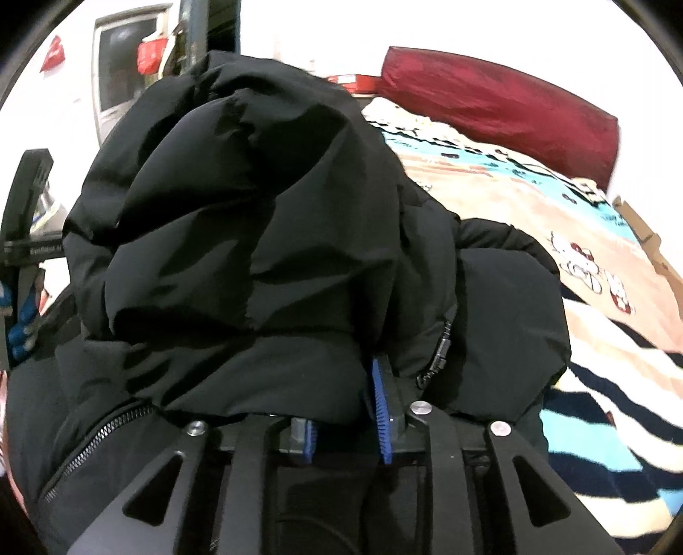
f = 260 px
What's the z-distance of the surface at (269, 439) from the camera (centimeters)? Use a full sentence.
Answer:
In this image, the depth of the surface at (269, 439) is roughly 6.1cm.
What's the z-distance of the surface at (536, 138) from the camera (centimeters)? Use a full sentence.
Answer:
In this image, the depth of the surface at (536, 138) is roughly 93.2cm.
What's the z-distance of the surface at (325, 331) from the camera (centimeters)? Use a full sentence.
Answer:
In this image, the depth of the surface at (325, 331) is roughly 8.9cm.
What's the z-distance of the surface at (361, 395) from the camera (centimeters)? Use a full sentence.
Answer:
In this image, the depth of the surface at (361, 395) is roughly 8.9cm.
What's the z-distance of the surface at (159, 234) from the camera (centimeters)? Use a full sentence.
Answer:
In this image, the depth of the surface at (159, 234) is roughly 6.6cm.
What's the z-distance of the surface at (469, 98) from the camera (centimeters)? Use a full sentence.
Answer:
In this image, the depth of the surface at (469, 98) is roughly 101.2cm.
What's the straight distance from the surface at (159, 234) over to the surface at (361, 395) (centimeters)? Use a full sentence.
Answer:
A string stretched from the surface at (159, 234) to the surface at (361, 395) would measure 8.8cm.
